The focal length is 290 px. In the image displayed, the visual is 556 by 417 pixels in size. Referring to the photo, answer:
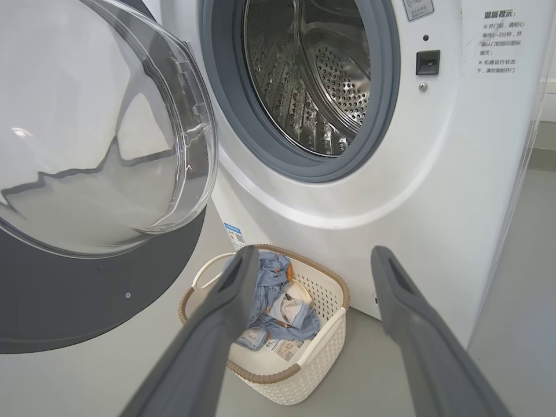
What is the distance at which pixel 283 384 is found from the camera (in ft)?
1.227

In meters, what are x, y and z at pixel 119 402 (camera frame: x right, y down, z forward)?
(-0.292, 0.357, 0.539)

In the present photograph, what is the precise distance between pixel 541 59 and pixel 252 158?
16.79 inches

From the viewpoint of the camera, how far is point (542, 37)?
18.1 cm

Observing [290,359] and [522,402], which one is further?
[290,359]

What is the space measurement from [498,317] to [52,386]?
2.921ft

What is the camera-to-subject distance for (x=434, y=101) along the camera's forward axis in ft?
0.880

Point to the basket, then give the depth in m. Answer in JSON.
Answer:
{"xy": [306, 370], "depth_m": 0.388}

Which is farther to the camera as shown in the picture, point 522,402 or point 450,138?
point 522,402

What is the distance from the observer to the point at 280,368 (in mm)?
507

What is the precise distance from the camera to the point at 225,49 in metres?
0.454

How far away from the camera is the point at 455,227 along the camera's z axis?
30.9 centimetres

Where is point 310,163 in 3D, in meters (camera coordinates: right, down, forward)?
(0.053, -0.074, 0.455)

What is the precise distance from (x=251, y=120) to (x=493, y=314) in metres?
0.568

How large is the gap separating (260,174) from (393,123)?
0.930 ft

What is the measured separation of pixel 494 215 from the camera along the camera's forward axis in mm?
271

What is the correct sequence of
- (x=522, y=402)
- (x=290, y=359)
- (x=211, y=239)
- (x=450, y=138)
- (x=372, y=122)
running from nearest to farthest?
(x=450, y=138), (x=372, y=122), (x=522, y=402), (x=290, y=359), (x=211, y=239)

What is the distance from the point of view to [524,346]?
425mm
